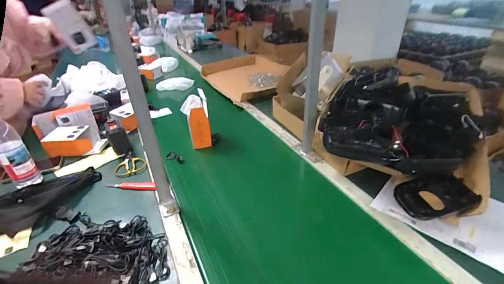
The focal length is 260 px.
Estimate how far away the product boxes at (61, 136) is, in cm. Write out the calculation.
Endpoints: (38, 139), (97, 125)
Physical span ~ 20.7 cm
Span in the image = sqrt((97 - 38)**2 + (139 - 125)**2) = 61 px
Depth = focal length * physical span / span in the image = 260 * 20.7 / 61 = 88.2 cm
